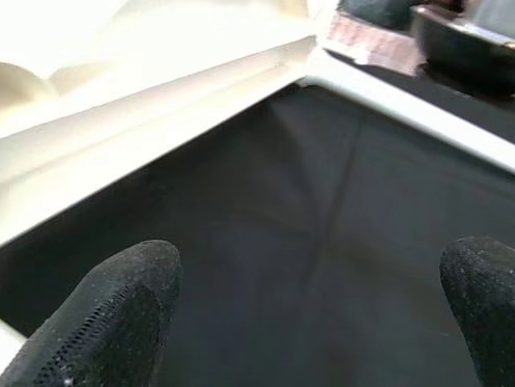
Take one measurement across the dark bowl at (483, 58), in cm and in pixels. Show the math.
Physical span ≈ 9.6 cm
Opposite edges: (470, 85), (491, 42)
Span in the image = sqrt((491 - 470)^2 + (85 - 42)^2) = 48 px
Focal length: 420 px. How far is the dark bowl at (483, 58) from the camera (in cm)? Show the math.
Distance = focal length * physical span / span in the image = 420 * 9.6 / 48 = 84.0 cm
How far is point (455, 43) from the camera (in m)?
0.856
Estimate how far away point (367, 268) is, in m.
0.270
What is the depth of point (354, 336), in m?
0.220
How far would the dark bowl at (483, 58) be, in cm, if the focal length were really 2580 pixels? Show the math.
Distance = focal length * physical span / span in the image = 2580 * 9.6 / 48 = 516.0 cm
